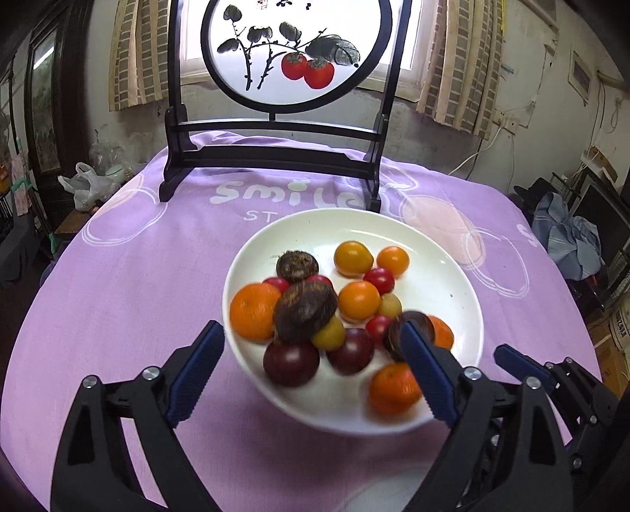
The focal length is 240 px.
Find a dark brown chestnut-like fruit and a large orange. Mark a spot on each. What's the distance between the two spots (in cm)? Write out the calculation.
Dark brown chestnut-like fruit: pixel (305, 311), depth ~ 14.5 cm
Large orange: pixel (252, 311), depth ~ 16.5 cm
Difference across the image ~ 3.8 cm
Depth difference = 16.5 - 14.5 = 2.0 cm
Straight-line distance = sqrt(difference across the image**2 + depth difference**2) = sqrt(3.8**2 + 2.0**2) = 4.3 cm
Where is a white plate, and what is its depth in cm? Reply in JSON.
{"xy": [442, 255], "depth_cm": 26.2}
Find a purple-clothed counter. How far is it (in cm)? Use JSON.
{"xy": [118, 284], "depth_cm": 21.0}
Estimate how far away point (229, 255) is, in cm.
26.2
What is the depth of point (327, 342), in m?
0.156
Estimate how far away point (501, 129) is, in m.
0.747
